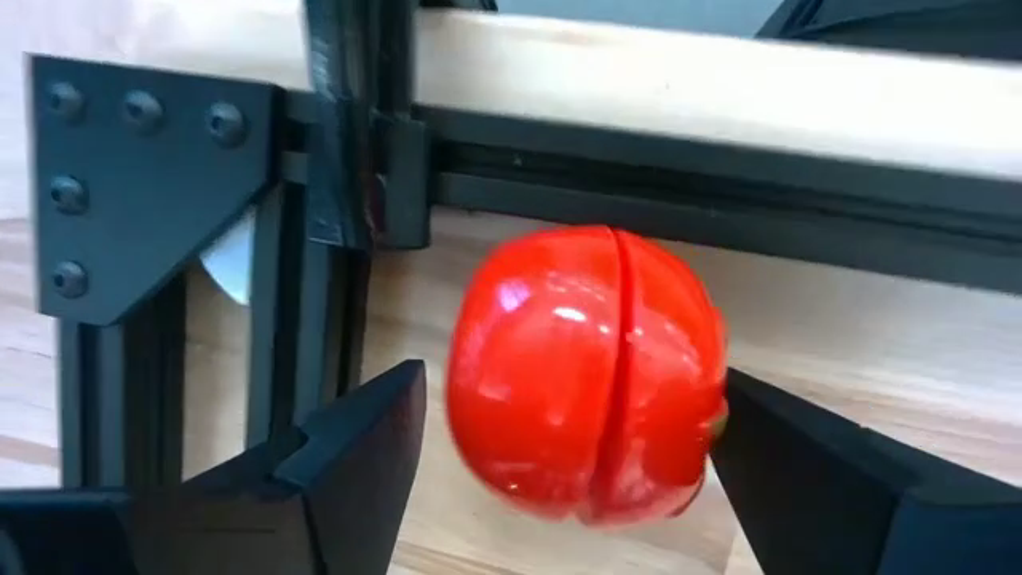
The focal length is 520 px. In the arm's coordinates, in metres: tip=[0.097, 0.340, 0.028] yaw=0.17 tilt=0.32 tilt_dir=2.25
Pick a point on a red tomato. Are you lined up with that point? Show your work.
Red tomato: pixel (583, 376)
Where the gripper would land: (563, 382)
Offset right in the picture: about 0.005 m
Offset up in the picture: about 0.008 m
Picture right, in the arm's axes = (cos(yaw), sin(yaw)) = (cos(0.17), sin(0.17)) = (0.986, 0.169)
Picture up, in the arm's axes = (-sin(yaw), cos(yaw)) = (-0.169, 0.986)
Move = offset right * picture right + offset up * picture up = 0.005 * (0.986, 0.169) + 0.008 * (-0.169, 0.986) = (0.004, 0.009) m
New position = tip + move = (0.097, 0.340) + (0.004, 0.009) = (0.101, 0.349) m
Length of the move = sqrt(0.004^2 + 0.009^2) = 0.010 m
Lined up (within 0.02 m)? 0.010 < 0.02, so yes
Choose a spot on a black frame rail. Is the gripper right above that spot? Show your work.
Black frame rail: pixel (671, 178)
Where the gripper would land: (563, 382)
Offset right in the picture: about 0.021 m
Offset up in the picture: about 0.042 m
Picture right, in the arm's axes = (cos(yaw), sin(yaw)) = (cos(0.17), sin(0.17)) = (0.986, 0.169)
Picture up, in the arm's axes = (-sin(yaw), cos(yaw)) = (-0.169, 0.986)
Move = offset right * picture right + offset up * picture up = 0.021 * (0.986, 0.169) + 0.042 * (-0.169, 0.986) = (0.014, 0.045) m
New position = tip + move = (0.097, 0.340) + (0.014, 0.045) = (0.111, 0.385) m
Length of the move = sqrt(0.014^2 + 0.045^2) = 0.047 m
Lined up (within 0.02 m)? 0.047 >= 0.02, so no
